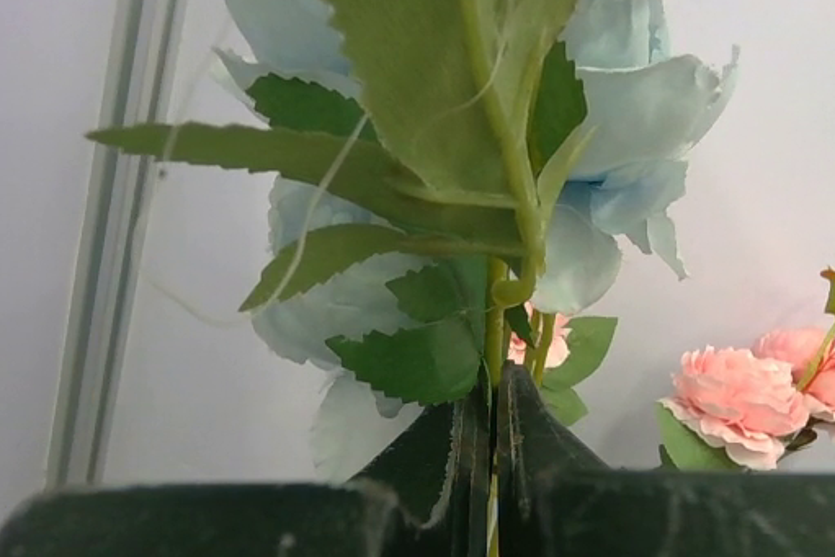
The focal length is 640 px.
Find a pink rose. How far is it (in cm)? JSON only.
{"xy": [737, 397], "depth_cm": 31.2}
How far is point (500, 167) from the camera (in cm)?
9.4
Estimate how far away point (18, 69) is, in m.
0.375
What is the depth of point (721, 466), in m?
0.310
